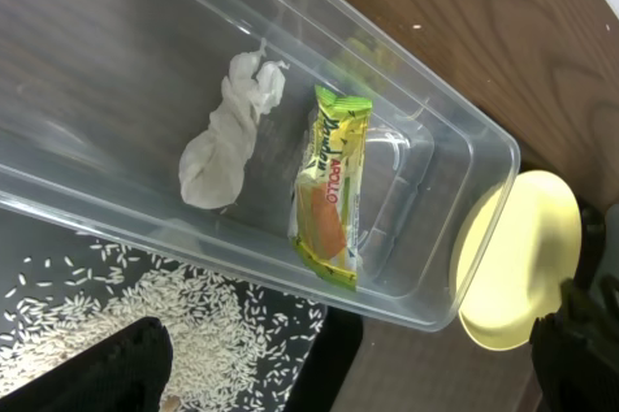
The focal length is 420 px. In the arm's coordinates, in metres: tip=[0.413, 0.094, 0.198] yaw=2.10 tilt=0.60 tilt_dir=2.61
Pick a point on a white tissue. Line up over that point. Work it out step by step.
White tissue: pixel (230, 130)
Going straight down, the gripper lands at: (191, 201)
Gap right in the picture ≈ 0.025 m
Gap up in the picture ≈ 0.040 m
Picture right, in the arm's axes = (cos(yaw), sin(yaw)) = (cos(2.10), sin(2.10)) = (-0.505, 0.863)
Picture up, in the arm's axes = (-sin(yaw), cos(yaw)) = (-0.863, -0.505)
Move = gap right × picture right + gap up × picture up = 0.025 × (-0.505, 0.863) + 0.040 × (-0.863, -0.505) = (-0.047, 0.001) m
Goal = tip + move = (0.413, 0.094) + (-0.047, 0.001) = (0.366, 0.095) m
Length of the move = √((-0.047)² + 0.001²) = 0.047 m
Lined up already (within 0.02 m)? 0.047 ≥ 0.02, so no
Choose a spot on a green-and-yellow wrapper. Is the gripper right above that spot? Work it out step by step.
Green-and-yellow wrapper: pixel (333, 189)
Going straight down, the gripper lands at: (191, 201)
Gap right in the picture ≈ 0.080 m
Gap up in the picture ≈ 0.004 m
Picture right, in the arm's axes = (cos(yaw), sin(yaw)) = (cos(2.10), sin(2.10)) = (-0.505, 0.863)
Picture up, in the arm's axes = (-sin(yaw), cos(yaw)) = (-0.863, -0.505)
Move = gap right × picture right + gap up × picture up = 0.080 × (-0.505, 0.863) + 0.004 × (-0.863, -0.505) = (-0.044, 0.067) m
Goal = tip + move = (0.413, 0.094) + (-0.044, 0.067) = (0.369, 0.161) m
Length of the move = √((-0.044)² + 0.067²) = 0.080 m
Lined up (within 0.02 m)? 0.080 ≥ 0.02, so no
